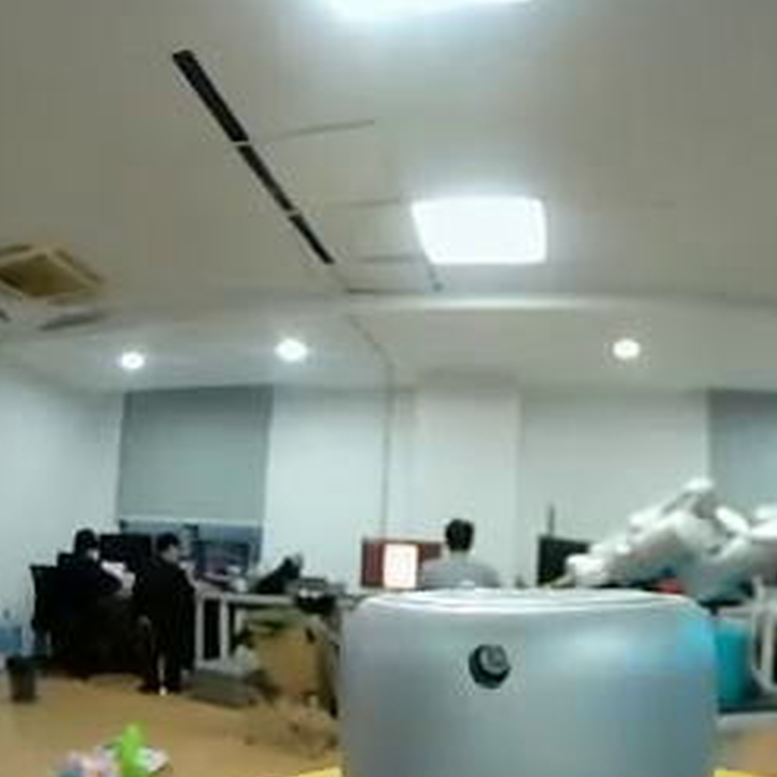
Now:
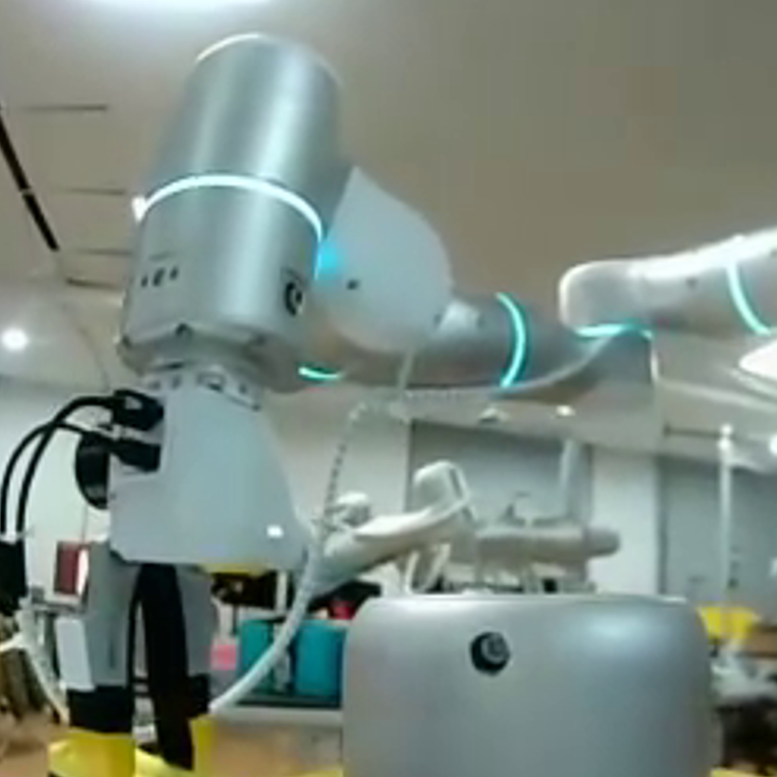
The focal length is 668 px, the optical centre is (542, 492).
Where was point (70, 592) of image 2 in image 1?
[377, 586]
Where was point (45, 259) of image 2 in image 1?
[320, 273]
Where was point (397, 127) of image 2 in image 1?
[686, 108]
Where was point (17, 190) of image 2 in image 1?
[280, 212]
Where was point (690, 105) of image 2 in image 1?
out of view
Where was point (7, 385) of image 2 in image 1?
[288, 393]
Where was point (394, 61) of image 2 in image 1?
[675, 43]
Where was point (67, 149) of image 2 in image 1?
[333, 167]
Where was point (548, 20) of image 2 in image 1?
out of view
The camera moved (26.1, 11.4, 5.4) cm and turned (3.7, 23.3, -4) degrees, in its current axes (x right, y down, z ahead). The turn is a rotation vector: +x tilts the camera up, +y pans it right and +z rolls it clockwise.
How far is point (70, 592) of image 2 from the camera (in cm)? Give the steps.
In image 1: (377, 586)
Lens distortion: too large to triangulate
Depth ≈ 365.3 cm
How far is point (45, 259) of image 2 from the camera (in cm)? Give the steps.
In image 1: (320, 273)
Lens distortion: too large to triangulate
Depth ≈ 275.2 cm
